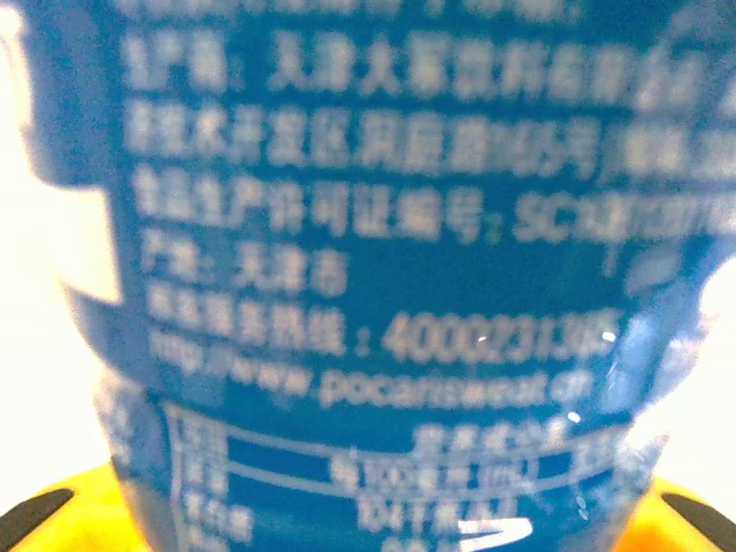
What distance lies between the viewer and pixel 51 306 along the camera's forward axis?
0.431ft

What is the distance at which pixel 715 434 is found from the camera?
0.426ft

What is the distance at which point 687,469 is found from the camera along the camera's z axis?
0.133 metres

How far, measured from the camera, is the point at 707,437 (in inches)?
5.12

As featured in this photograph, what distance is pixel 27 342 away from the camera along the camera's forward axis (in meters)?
0.136

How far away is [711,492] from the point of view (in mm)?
135

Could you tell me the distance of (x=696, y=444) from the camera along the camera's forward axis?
0.429 ft

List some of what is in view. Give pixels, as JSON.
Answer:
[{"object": "blue-labelled bottle", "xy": [368, 265]}]

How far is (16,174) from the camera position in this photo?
12.0 cm
